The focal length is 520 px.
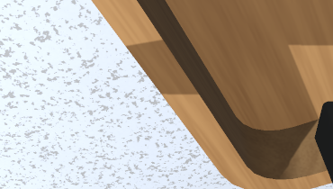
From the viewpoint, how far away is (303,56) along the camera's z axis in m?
0.122

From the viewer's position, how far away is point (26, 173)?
0.515 ft

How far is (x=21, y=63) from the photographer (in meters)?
0.121

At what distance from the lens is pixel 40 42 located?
0.383 ft

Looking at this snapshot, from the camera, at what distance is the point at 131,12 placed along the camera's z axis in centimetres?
8.8

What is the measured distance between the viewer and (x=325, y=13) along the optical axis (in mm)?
113

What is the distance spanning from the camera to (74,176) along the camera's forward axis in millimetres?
160

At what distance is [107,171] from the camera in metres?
0.159

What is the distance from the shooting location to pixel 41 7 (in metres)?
0.109
